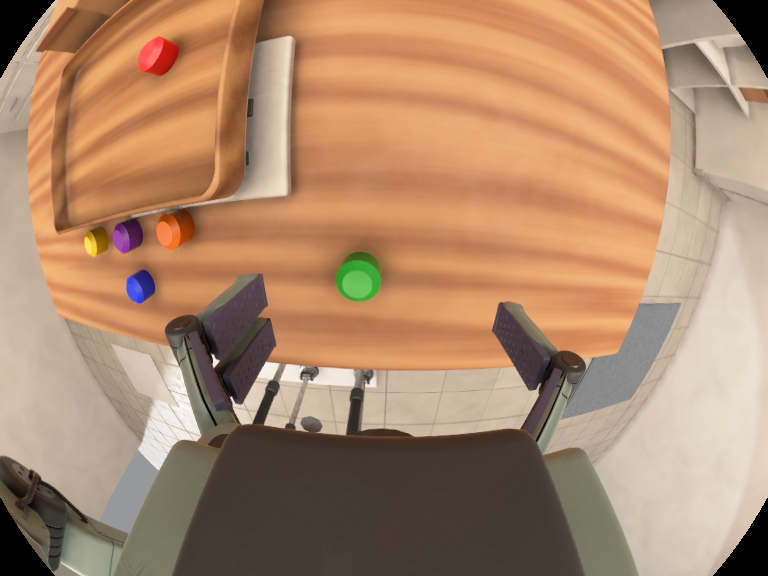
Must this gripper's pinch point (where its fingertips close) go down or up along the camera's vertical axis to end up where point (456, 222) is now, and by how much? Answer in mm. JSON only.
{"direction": "up", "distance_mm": 56}

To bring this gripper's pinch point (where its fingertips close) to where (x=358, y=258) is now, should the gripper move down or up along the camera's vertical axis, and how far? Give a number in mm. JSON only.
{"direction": "up", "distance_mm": 32}

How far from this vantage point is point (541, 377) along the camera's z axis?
3.52 inches

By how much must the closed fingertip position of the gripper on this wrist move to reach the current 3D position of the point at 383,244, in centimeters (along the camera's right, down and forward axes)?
(0.0, -4.2, 3.7)

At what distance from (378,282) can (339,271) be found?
25 millimetres

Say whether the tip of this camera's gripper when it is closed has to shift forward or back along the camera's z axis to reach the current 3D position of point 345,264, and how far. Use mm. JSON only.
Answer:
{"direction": "forward", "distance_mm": 24}

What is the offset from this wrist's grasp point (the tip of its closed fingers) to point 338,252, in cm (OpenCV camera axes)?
(-2.9, -3.7, 4.0)

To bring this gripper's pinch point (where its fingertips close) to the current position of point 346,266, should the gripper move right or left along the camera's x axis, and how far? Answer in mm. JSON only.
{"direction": "left", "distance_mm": 22}

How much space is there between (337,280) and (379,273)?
2.6cm

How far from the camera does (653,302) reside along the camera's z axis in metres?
1.094

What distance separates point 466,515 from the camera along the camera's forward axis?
0.014 m

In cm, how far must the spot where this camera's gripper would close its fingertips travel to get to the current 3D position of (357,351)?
8.5

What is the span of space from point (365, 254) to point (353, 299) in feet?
0.098

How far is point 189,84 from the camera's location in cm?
10.1

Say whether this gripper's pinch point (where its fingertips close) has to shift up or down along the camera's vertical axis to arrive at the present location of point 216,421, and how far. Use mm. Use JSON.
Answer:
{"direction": "down", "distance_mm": 18}

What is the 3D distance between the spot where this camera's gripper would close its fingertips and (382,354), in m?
0.085

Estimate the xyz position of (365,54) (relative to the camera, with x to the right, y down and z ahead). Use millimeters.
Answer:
(-11, -143, 116)

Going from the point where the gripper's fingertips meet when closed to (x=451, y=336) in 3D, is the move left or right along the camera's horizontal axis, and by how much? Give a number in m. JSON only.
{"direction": "right", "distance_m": 0.054}

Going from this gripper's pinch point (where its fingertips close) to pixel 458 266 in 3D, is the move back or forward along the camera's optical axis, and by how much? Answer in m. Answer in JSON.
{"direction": "forward", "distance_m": 0.043}

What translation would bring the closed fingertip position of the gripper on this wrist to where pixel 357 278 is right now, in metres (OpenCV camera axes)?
(-0.015, -0.019, 0.024)
